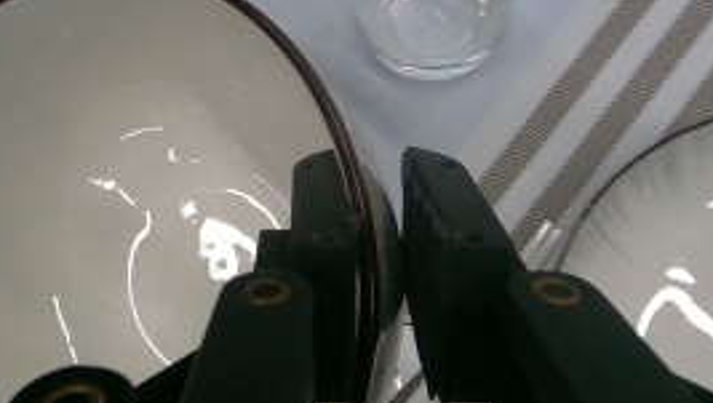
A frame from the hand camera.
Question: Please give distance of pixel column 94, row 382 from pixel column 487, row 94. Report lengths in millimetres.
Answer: Estimated: 222 millimetres.

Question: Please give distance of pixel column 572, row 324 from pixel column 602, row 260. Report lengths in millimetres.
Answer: Estimated: 164 millimetres.

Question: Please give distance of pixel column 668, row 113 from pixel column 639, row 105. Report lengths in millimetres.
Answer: Estimated: 11 millimetres.

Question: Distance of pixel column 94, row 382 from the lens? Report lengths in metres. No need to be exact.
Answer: 0.06 metres, roughly.

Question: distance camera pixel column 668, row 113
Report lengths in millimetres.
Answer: 238 millimetres.

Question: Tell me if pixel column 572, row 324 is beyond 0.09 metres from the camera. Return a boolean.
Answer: False

